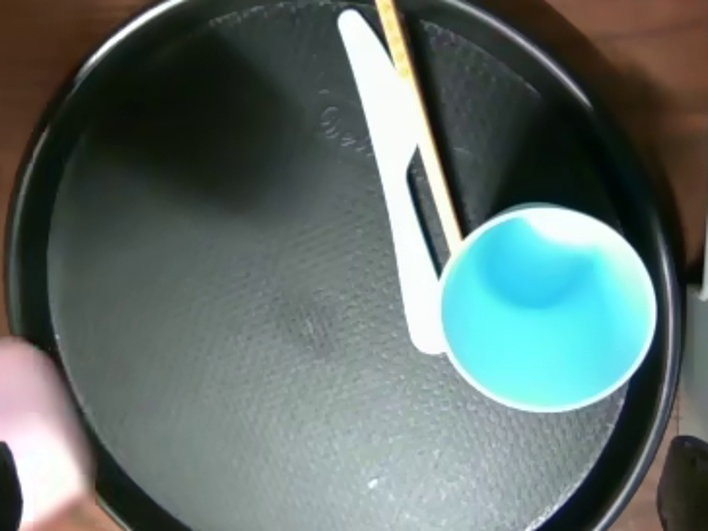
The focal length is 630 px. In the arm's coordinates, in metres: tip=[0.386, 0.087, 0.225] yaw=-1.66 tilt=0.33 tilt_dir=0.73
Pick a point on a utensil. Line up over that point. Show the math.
Utensil: at (386, 98)
Spot straight below the gripper: (440, 273)
Offset right in the picture ≈ -0.034 m
Offset up in the picture ≈ 0.069 m
Picture right, in the arm's axes = (cos(yaw), sin(yaw)) = (cos(-1.66), sin(-1.66)) = (-0.089, -0.996)
Picture up, in the arm's axes = (-sin(yaw), cos(yaw)) = (0.996, -0.089)
Move = offset right * picture right + offset up * picture up = -0.034 * (-0.089, -0.996) + 0.069 * (0.996, -0.089) = (0.072, 0.028) m
Target = tip + move = (0.386, 0.087) + (0.072, 0.028) = (0.458, 0.115) m
Length of the move = sqrt(0.072^2 + 0.028^2) = 0.077 m
Lined up before moving (within 0.02 m)? 0.077 >= 0.02, so no
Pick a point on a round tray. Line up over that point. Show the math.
Round tray: at (319, 475)
Spot straight below the gripper: (440, 273)
Offset right in the picture ≈ -0.072 m
Offset up in the picture ≈ -0.141 m
Picture right, in the arm's axes = (cos(yaw), sin(yaw)) = (cos(-1.66), sin(-1.66)) = (-0.089, -0.996)
Picture up, in the arm's axes = (-sin(yaw), cos(yaw)) = (0.996, -0.089)
Move = offset right * picture right + offset up * picture up = -0.072 * (-0.089, -0.996) + (-0.141) * (0.996, -0.089) = (-0.134, 0.084) m
Target = tip + move = (0.386, 0.087) + (-0.134, 0.084) = (0.252, 0.171) m
Length of the move = sqrt((-0.134)^2 + 0.084^2) = 0.158 m
Lined up before moving (within 0.02 m)? 0.158 >= 0.02, so no
